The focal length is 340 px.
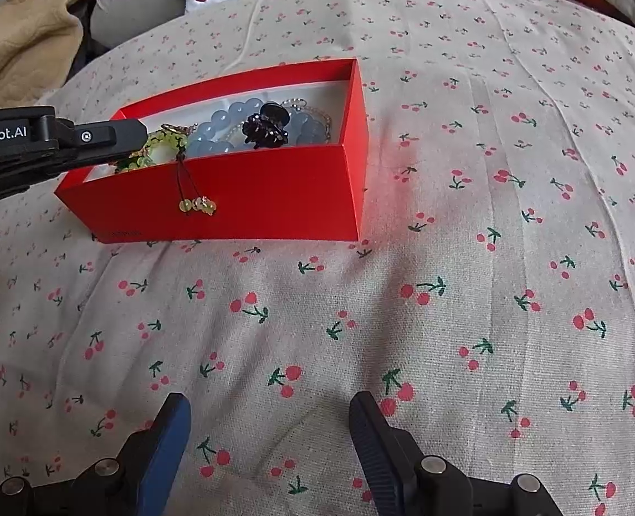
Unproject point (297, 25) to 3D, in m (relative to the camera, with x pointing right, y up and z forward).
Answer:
(-0.012, 0.280, 0.337)

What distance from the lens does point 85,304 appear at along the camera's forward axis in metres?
0.17

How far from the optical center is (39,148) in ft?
0.28

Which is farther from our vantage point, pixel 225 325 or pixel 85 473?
pixel 225 325

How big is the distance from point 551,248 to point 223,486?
17.2 cm

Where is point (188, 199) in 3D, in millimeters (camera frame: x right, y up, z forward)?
(-62, 30, 157)

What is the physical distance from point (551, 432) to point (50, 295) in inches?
11.73

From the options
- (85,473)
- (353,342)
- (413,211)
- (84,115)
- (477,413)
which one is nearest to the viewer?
(85,473)

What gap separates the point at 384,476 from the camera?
7.3cm

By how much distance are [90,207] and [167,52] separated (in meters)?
0.35

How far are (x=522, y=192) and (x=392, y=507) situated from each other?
0.518 ft

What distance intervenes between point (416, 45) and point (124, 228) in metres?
0.31

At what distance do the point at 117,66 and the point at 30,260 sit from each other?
15.14 inches

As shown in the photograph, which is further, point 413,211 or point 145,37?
point 145,37

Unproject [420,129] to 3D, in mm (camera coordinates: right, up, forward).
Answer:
(67, 83, 202)

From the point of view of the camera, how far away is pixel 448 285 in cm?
13.3

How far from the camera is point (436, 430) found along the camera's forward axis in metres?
0.10

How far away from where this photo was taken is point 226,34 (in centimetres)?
36.7

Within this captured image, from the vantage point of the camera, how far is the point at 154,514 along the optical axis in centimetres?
5.8

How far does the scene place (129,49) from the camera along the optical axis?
42.2cm

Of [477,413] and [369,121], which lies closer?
[477,413]

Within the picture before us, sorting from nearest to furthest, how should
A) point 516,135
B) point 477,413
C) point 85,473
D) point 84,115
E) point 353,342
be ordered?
1. point 85,473
2. point 477,413
3. point 353,342
4. point 516,135
5. point 84,115

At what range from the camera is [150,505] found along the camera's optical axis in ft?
0.19
